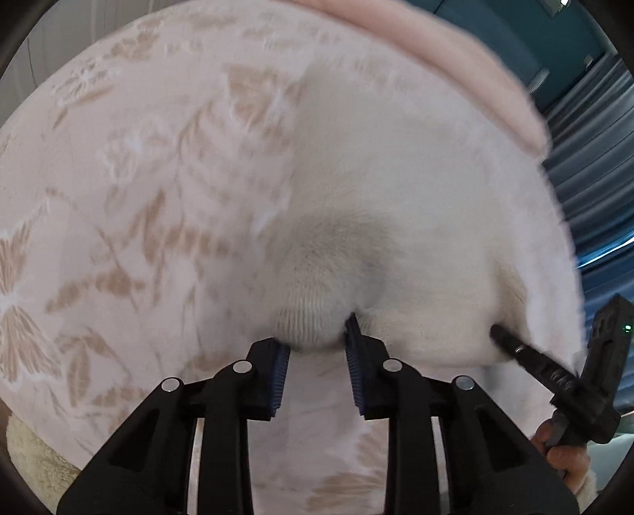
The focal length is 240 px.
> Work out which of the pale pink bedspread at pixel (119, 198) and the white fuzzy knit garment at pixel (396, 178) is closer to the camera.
The pale pink bedspread.
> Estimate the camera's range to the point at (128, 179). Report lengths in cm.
13.0 cm.
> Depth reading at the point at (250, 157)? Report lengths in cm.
17.8 cm.
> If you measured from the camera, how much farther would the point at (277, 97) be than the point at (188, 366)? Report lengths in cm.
10.9 cm.
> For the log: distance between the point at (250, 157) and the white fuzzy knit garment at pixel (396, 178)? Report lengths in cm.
15.1 cm.
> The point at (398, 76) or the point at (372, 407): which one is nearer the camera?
The point at (372, 407).
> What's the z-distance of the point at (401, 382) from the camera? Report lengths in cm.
6.6 cm.
